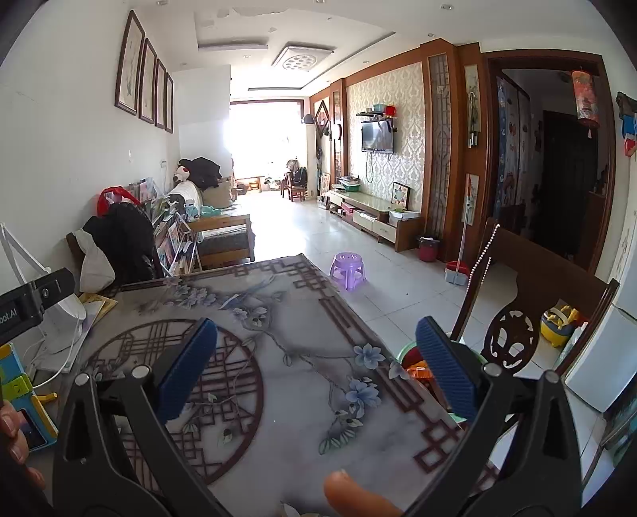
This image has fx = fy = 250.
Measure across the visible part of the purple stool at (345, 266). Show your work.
Real span ≈ 33.9 cm
Edges: (333, 257), (363, 281)
Span in pixels = sqrt((363 - 333)^2 + (281 - 257)^2) = 38 px
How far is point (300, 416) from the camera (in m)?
0.305
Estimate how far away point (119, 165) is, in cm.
105.9
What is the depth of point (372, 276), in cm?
216.5
